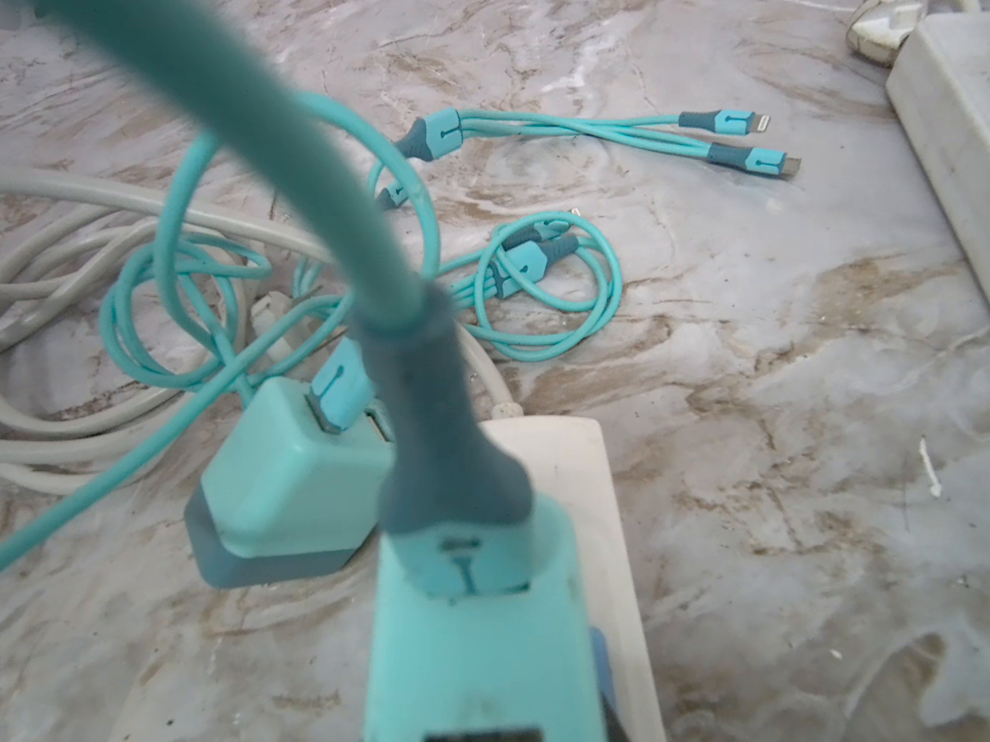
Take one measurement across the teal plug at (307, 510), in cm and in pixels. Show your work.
Physical span ≈ 4.2 cm
Opposite edges: (212, 460), (364, 540)
Span in pixels = √((364 - 212)² + (540 - 460)²) = 172 px
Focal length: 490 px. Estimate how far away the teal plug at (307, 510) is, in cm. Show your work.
Distance from the camera = focal length · physical span / span in pixels = 490 · 4.2 / 172 = 12.0 cm
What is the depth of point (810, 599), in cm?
13.1
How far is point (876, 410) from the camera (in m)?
0.158
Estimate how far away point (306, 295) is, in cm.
20.2
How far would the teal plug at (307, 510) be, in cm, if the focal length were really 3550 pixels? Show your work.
Distance from the camera = focal length · physical span / span in pixels = 3550 · 4.2 / 172 = 86.7 cm
